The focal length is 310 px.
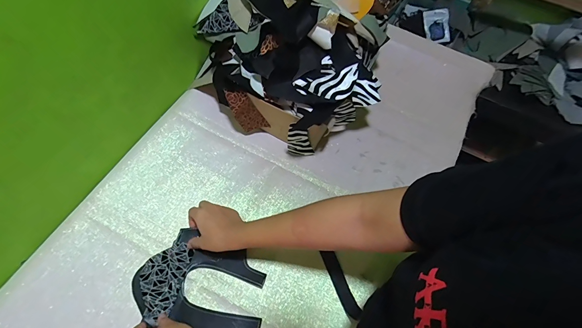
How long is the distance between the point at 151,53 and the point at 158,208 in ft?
0.959

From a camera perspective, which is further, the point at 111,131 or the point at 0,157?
the point at 111,131

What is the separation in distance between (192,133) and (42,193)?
0.888ft

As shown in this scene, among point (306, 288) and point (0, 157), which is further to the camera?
point (306, 288)

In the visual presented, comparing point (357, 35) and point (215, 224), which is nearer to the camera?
point (215, 224)

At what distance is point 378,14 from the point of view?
0.617m

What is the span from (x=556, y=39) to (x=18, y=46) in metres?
1.293

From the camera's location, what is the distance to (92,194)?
57.8cm

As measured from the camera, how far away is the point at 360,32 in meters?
0.573

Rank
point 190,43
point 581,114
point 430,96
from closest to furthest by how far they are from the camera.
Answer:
1. point 190,43
2. point 430,96
3. point 581,114

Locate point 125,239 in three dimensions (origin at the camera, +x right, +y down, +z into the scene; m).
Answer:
(-0.296, 0.135, 0.550)

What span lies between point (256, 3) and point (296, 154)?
0.289 m

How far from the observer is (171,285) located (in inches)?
20.23

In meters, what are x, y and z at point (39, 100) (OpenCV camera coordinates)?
(-0.342, -0.086, 0.419)

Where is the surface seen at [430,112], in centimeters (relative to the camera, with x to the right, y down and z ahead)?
(32.6, -12.0, 71.7)

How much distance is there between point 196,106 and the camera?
67.8 centimetres

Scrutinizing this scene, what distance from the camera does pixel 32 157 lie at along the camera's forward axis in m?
0.447

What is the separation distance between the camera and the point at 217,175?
620mm

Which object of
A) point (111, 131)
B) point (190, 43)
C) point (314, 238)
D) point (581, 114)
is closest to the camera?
point (314, 238)

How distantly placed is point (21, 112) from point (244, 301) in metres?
0.422

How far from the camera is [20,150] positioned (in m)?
0.427

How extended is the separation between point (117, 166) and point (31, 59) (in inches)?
10.42

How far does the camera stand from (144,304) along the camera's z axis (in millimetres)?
497
